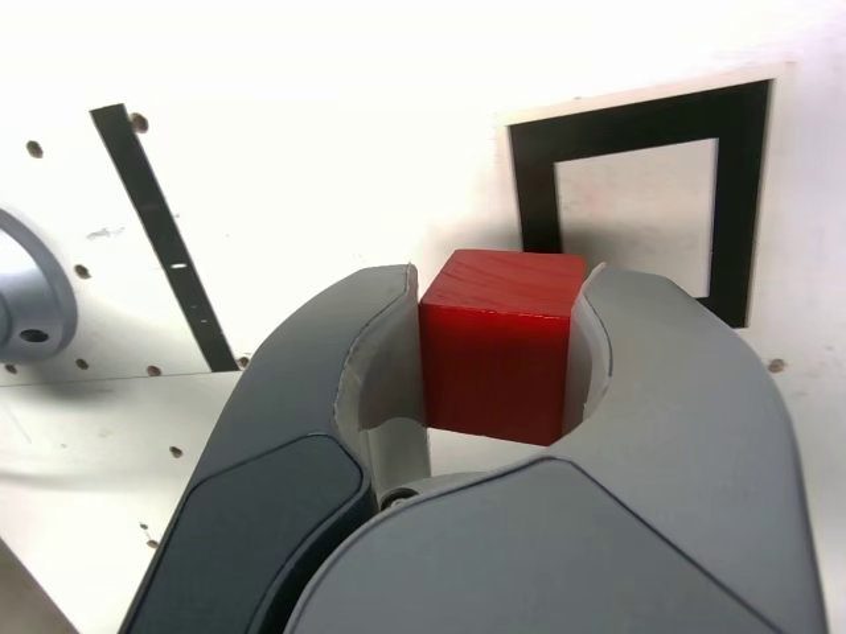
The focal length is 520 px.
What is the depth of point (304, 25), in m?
0.21
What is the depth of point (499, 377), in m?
0.12
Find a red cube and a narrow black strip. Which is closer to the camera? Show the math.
Red cube: pixel (480, 388), depth ≈ 12.7 cm
Narrow black strip: pixel (127, 155), depth ≈ 24.9 cm
Depths: 12.7 < 24.9
Closer: red cube
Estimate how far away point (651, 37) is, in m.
0.19
